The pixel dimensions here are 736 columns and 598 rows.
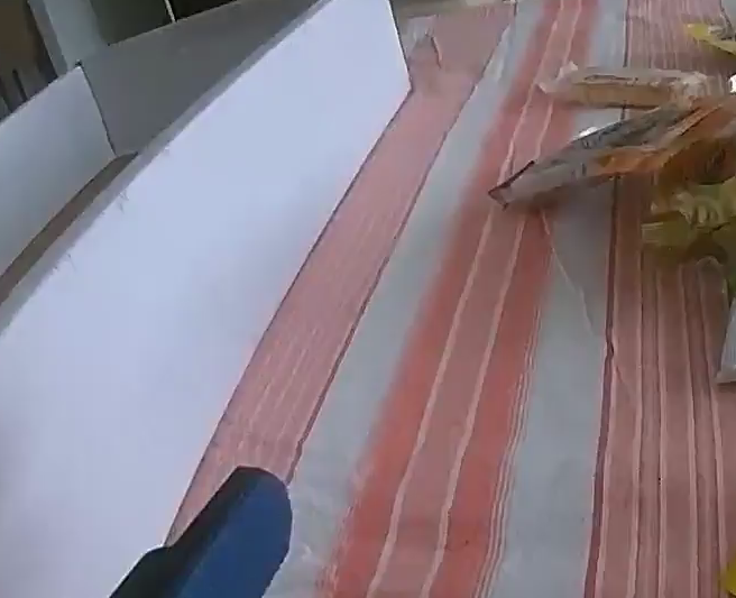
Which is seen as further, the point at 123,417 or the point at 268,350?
the point at 268,350

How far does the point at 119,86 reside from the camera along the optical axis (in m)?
0.56

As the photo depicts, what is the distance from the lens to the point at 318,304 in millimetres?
326

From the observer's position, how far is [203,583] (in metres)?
0.09

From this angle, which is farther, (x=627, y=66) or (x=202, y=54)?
(x=202, y=54)

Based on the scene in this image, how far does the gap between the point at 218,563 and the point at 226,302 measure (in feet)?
0.68

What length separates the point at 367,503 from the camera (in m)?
0.23

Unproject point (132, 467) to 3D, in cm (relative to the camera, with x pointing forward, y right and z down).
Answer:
(23.2, -8.6, 5.8)

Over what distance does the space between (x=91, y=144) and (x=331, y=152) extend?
30.3 cm

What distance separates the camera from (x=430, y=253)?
32.9 cm

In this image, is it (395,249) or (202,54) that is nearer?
(395,249)

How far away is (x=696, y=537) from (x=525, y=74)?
37.8 cm

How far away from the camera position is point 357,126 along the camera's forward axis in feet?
1.37

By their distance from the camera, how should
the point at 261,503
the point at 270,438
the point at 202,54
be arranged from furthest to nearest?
the point at 202,54 > the point at 270,438 > the point at 261,503

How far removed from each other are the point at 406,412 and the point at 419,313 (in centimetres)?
5.6

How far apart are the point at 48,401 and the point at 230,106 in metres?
0.15

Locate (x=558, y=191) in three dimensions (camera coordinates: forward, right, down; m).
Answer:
(0.308, 0.087, -0.050)

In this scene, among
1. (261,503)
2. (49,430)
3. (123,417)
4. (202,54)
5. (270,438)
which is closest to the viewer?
(261,503)

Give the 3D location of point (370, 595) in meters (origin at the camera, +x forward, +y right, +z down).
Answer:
(0.199, -0.004, 0.089)

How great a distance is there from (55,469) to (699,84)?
0.38 m

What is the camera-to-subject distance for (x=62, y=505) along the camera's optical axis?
199 mm

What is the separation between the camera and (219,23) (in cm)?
50.0

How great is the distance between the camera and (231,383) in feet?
0.96
